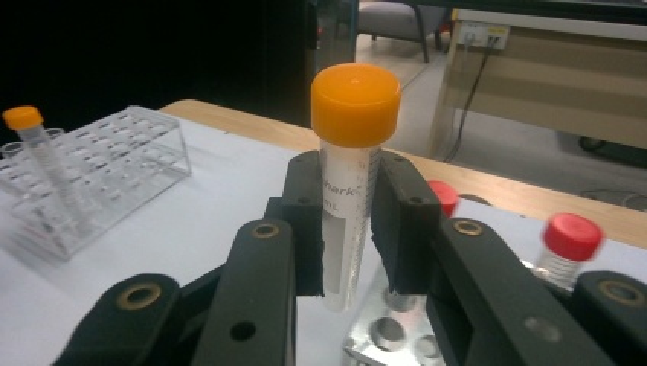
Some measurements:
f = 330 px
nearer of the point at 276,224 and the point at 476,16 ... The point at 276,224
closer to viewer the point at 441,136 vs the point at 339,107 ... The point at 339,107
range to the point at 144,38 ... 100.1 cm
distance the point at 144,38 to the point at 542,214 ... 111.7 cm
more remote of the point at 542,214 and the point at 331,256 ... The point at 542,214
